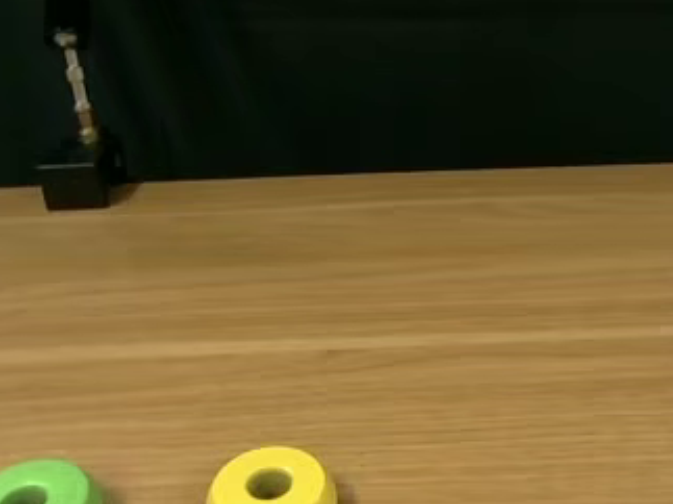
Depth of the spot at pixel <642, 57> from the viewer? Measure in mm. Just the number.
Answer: 684
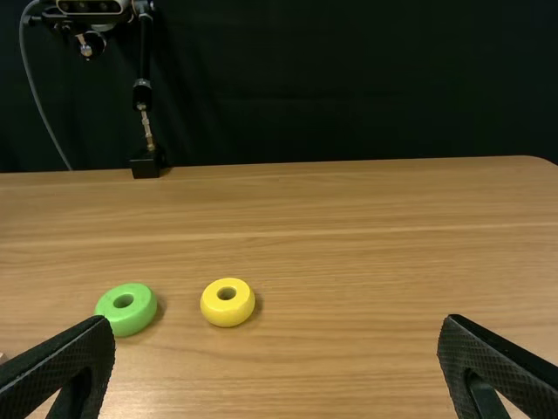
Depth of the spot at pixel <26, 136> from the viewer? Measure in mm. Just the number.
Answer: 714
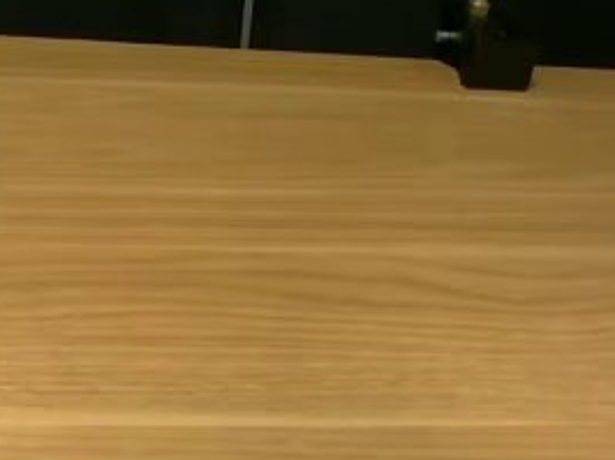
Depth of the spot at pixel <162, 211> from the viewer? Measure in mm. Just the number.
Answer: 422
